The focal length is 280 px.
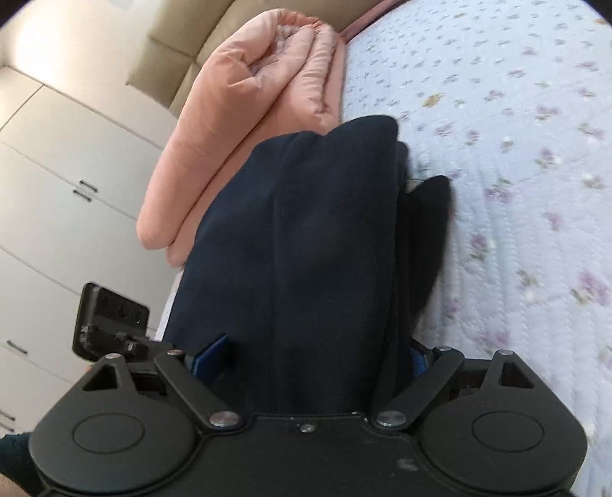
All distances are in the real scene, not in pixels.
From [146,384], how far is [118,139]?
1.668 meters

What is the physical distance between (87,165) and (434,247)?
1583 millimetres

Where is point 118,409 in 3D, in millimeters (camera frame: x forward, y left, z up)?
(49, 46, -35)

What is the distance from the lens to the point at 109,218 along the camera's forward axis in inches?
43.49

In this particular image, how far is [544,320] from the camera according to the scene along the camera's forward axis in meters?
0.106

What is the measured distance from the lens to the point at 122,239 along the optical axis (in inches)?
44.94

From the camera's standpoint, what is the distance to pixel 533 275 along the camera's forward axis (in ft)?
0.393

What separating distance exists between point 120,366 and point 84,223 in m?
1.405

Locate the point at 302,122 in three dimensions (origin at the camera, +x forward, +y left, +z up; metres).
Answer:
(0.358, 0.013, 0.197)

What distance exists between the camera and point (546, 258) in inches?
4.56

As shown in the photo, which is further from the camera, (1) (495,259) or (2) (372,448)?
(1) (495,259)

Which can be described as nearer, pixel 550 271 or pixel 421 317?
pixel 550 271

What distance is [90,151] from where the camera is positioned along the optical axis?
1049 millimetres

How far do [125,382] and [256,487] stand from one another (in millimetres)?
51

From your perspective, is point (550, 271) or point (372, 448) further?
point (550, 271)

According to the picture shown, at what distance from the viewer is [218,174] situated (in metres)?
0.454

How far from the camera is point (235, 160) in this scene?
1.408 ft
